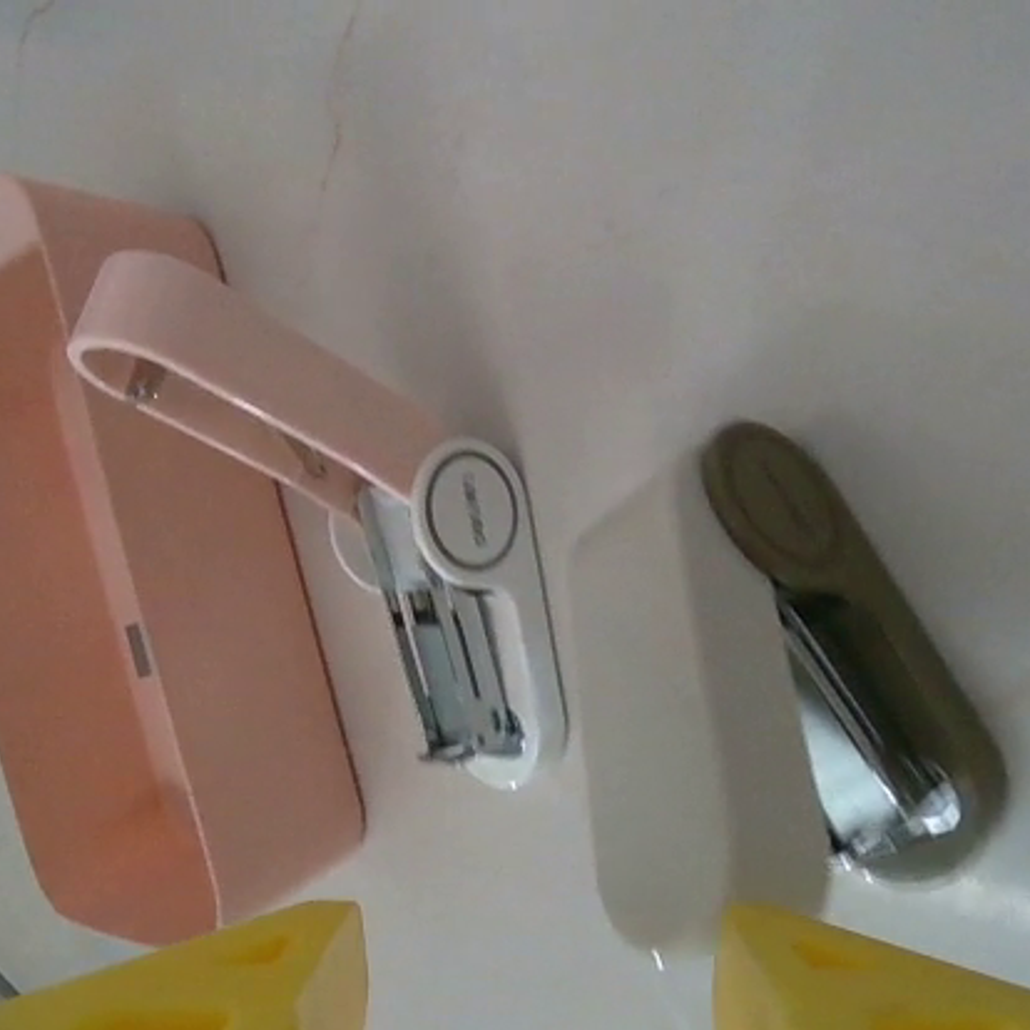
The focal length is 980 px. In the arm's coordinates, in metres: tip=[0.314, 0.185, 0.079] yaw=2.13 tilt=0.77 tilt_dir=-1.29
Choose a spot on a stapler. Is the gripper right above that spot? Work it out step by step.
Stapler: pixel (429, 498)
Where the gripper would land: (651, 875)
Offset right in the image: about -0.068 m
Offset up in the image: about 0.029 m
Image right, in the arm's axes = (cos(yaw), sin(yaw)) = (cos(2.13), sin(2.13)) = (-0.531, 0.848)
Image up, in the arm's axes = (-sin(yaw), cos(yaw)) = (-0.848, -0.531)
Move = offset right * image right + offset up * image up = -0.068 * (-0.531, 0.848) + 0.029 * (-0.848, -0.531) = (0.012, -0.073) m
Goal = tip + move = (0.314, 0.185) + (0.012, -0.073) = (0.326, 0.112) m
Length of the move = sqrt(0.012^2 + (-0.073)^2) = 0.074 m
Lined up (within 0.02 m)? 0.074 >= 0.02, so no
